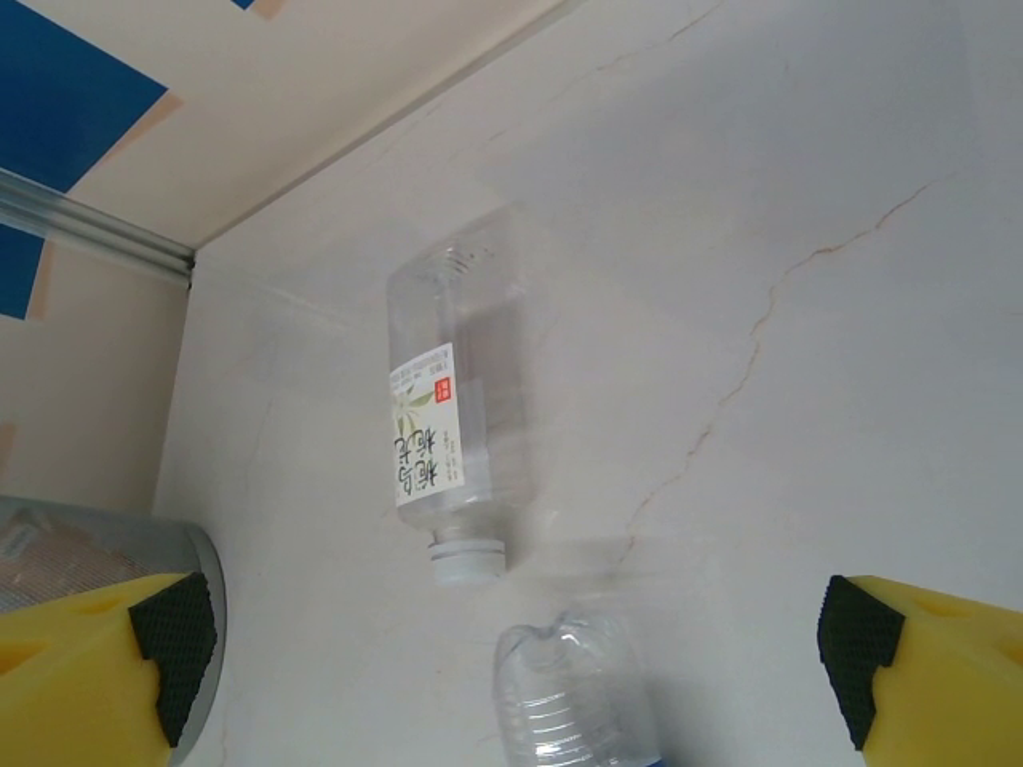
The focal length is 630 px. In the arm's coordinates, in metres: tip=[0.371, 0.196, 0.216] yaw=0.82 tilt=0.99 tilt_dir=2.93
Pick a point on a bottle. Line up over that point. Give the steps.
Bottle: at (569, 695)
Spot straight below the gripper: (835, 605)
Error right in the image ≈ -0.100 m
Error up in the image ≈ -0.036 m
Image right, in the arm's axes = (cos(yaw), sin(yaw)) = (cos(0.82), sin(0.82)) = (0.682, 0.731)
Image up, in the arm's axes = (-sin(yaw), cos(yaw)) = (-0.731, 0.682)
Move = error right × image right + error up × image up = -0.100 × (0.682, 0.731) + (-0.036) × (-0.731, 0.682) = (-0.042, -0.098) m
Target = tip + move = (0.371, 0.196) + (-0.042, -0.098) = (0.329, 0.098) m
Length of the move = √((-0.042)² + (-0.098)²) = 0.107 m
Lined up to begin with (within 0.02 m)? 0.107 ≥ 0.02, so no
